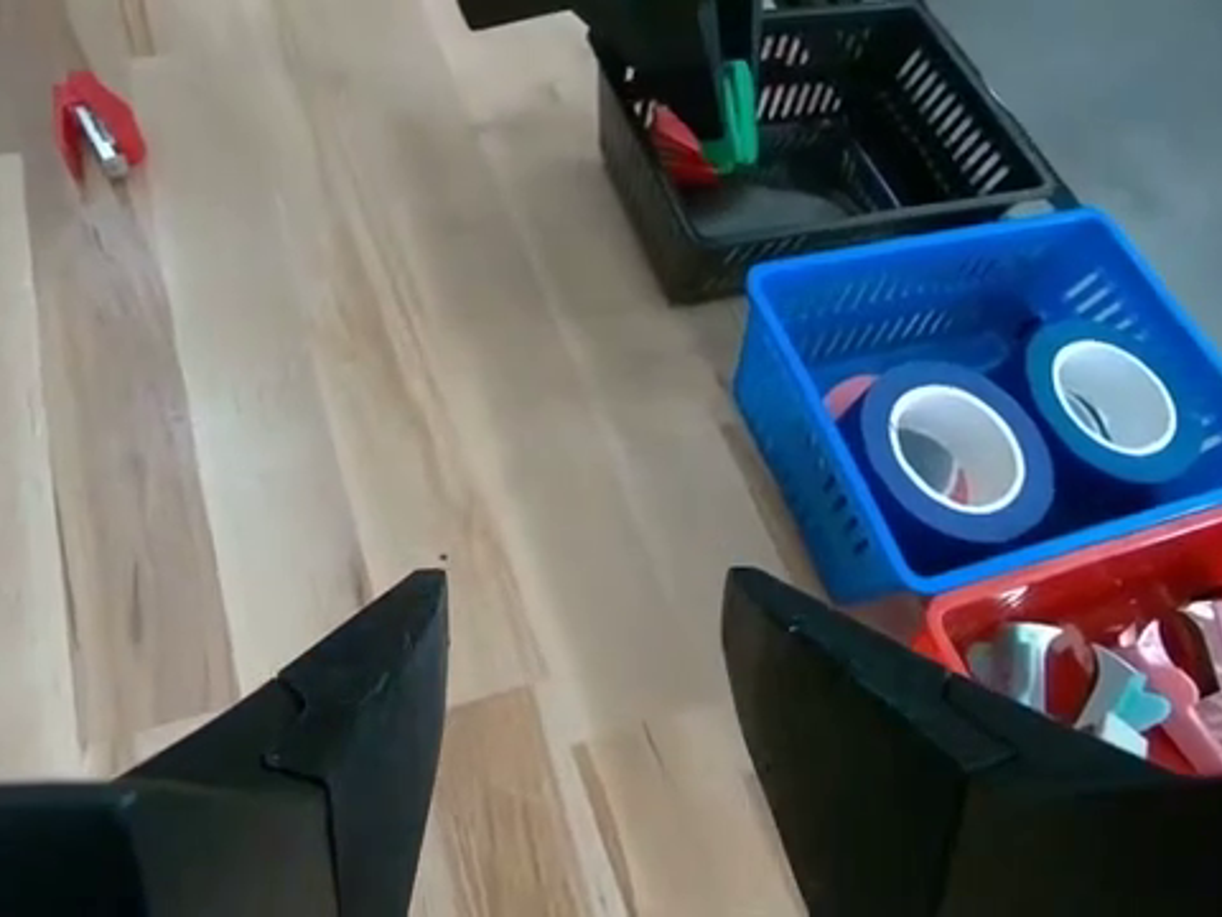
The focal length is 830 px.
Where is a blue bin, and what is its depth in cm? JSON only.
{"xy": [925, 296], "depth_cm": 30.2}
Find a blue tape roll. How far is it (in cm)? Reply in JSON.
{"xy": [930, 406], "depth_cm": 25.6}
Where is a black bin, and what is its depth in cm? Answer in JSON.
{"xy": [892, 138], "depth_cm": 36.3}
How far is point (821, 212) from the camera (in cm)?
35.5
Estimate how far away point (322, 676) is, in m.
0.07
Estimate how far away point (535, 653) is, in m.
0.25
